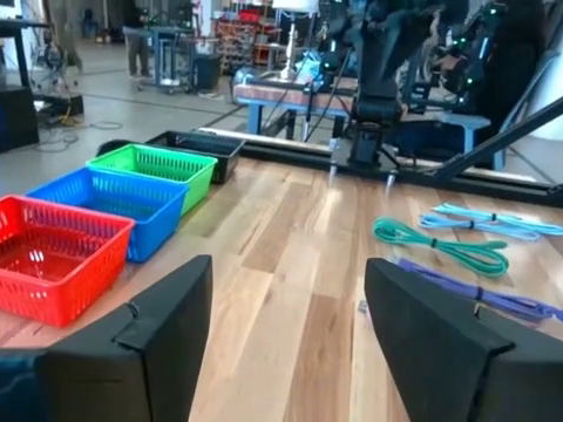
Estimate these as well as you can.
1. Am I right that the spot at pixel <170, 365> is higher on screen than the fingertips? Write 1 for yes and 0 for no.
0.
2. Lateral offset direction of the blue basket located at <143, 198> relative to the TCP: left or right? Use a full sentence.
To bring the tool in line with the blue basket located at <143, 198>, nudge it left.
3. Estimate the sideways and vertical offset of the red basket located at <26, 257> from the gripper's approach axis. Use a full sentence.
The sideways and vertical offset from the gripper's axis to the red basket located at <26, 257> is 0.255 m to the left and 0.123 m down.
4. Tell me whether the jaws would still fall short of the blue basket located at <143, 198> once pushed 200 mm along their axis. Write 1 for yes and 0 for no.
1
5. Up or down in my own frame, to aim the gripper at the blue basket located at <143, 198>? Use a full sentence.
For pointing at the blue basket located at <143, 198>, the required vertical shift in gripper coordinates is down.
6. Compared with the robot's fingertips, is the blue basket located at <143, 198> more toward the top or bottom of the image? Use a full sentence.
The blue basket located at <143, 198> is closer to the top edge than the robot's fingertips.
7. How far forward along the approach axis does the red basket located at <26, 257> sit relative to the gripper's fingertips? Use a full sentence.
Along the tool axis, the red basket located at <26, 257> sits beyond the tool tip by 0.262 m.
